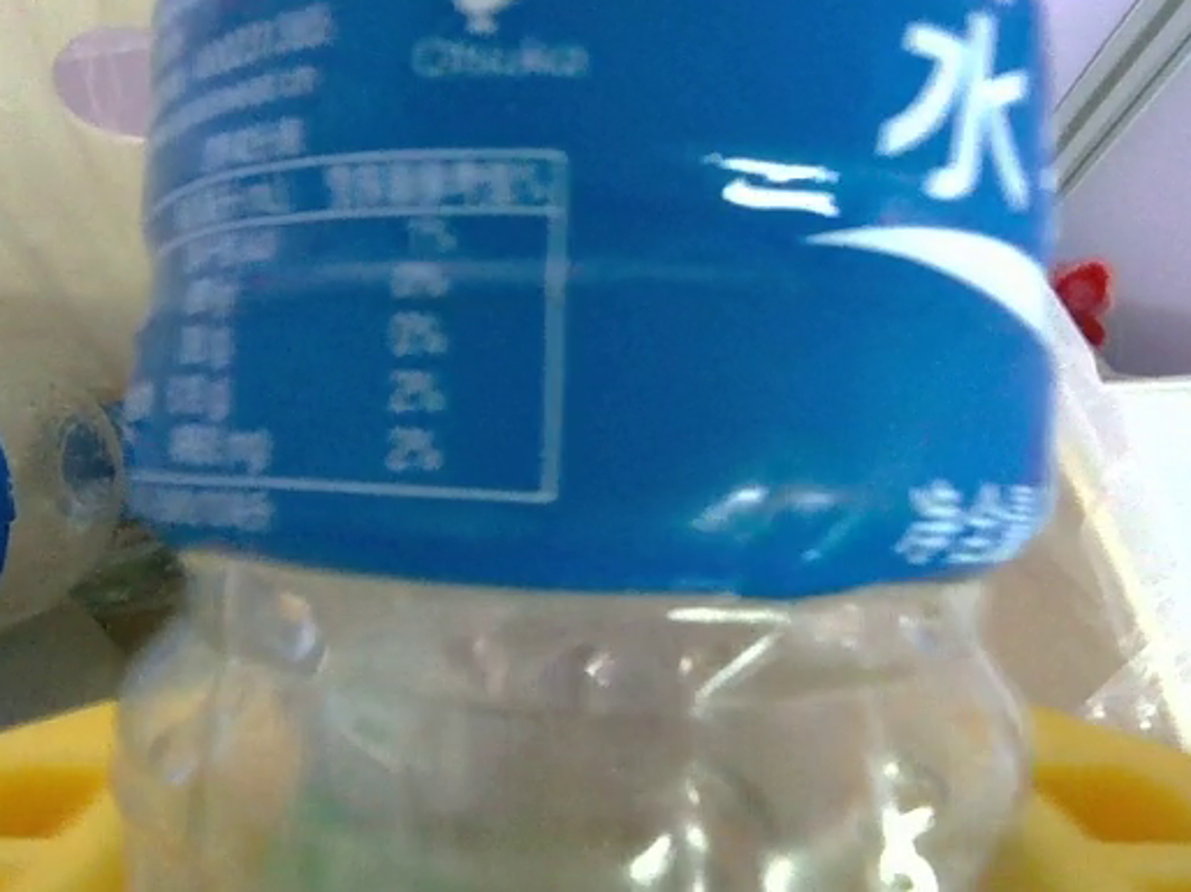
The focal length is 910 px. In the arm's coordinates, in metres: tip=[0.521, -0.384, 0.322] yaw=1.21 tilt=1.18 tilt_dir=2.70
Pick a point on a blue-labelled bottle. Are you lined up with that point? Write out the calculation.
Blue-labelled bottle: at (589, 397)
Spot straight below the gripper: (557, 656)
Offset right in the picture: about -0.006 m (as if seen from straight overhead; perspective puts the point's pixel right of the landing spot)
Offset up in the picture: about 0.000 m
Picture right, in the arm's axes = (cos(yaw), sin(yaw)) = (cos(1.21), sin(1.21)) = (0.353, 0.936)
Picture up, in the arm's axes = (-sin(yaw), cos(yaw)) = (-0.936, 0.353)
Move = offset right * picture right + offset up * picture up = -0.006 * (0.353, 0.936) + 0.000 * (-0.936, 0.353) = (-0.002, -0.006) m
Goal = tip + move = (0.521, -0.384) + (-0.002, -0.006) = (0.519, -0.390) m
Length of the move = sqrt((-0.002)^2 + (-0.006)^2) = 0.006 m
Lined up (within 0.02 m)? 0.006 < 0.02, so yes
